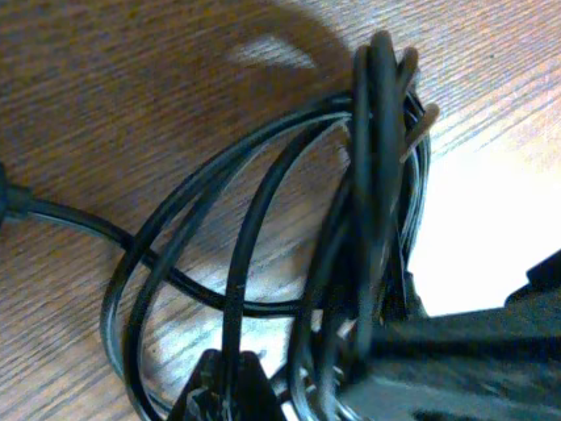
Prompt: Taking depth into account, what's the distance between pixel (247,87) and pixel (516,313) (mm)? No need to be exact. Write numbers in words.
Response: seventy-six millimetres

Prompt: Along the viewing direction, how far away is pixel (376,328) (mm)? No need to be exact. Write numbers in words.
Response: eighty-nine millimetres

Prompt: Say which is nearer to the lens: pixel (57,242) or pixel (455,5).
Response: pixel (57,242)

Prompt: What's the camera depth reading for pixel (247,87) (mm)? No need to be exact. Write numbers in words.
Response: one hundred three millimetres

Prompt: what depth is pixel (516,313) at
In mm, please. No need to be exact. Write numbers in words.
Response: ninety millimetres

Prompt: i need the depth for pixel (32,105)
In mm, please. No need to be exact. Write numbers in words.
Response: seventy-one millimetres

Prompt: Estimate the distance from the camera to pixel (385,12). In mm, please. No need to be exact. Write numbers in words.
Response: one hundred thirty millimetres

